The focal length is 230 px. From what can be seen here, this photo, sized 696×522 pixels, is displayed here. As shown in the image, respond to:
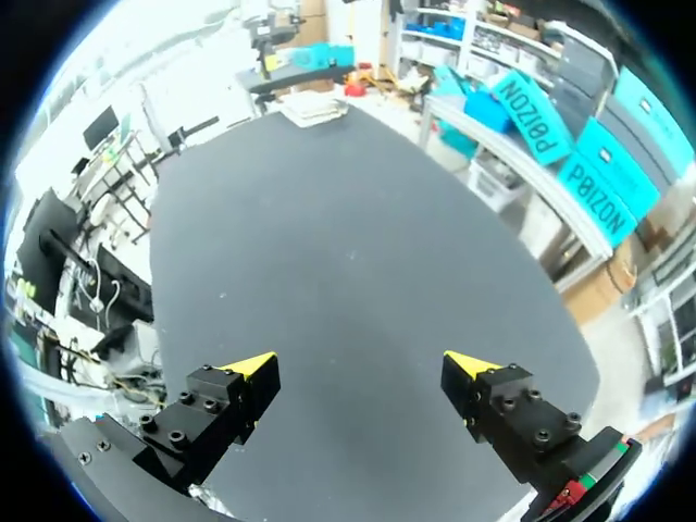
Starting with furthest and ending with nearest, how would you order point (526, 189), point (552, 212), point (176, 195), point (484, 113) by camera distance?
1. point (526, 189)
2. point (552, 212)
3. point (484, 113)
4. point (176, 195)

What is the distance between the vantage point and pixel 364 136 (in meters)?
0.542

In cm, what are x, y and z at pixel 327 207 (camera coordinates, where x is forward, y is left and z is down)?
(40.5, 5.9, -11.5)

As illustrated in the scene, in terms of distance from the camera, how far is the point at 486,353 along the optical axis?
0.939 feet

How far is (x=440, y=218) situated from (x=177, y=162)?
0.798 m

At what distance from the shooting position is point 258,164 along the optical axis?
1.558ft

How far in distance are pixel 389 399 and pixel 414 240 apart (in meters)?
0.249

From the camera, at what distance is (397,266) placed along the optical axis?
0.350m

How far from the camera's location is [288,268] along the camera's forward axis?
1.121 ft

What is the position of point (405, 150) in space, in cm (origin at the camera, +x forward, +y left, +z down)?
(51.5, -11.2, -30.1)

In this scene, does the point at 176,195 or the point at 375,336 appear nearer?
the point at 375,336

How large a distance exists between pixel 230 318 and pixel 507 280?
45.7 cm

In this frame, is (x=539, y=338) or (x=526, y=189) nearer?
(x=539, y=338)

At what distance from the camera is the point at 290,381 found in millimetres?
262

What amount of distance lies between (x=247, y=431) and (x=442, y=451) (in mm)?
275

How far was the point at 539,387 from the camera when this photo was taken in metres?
0.253

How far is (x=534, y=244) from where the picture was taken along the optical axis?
3.421 feet
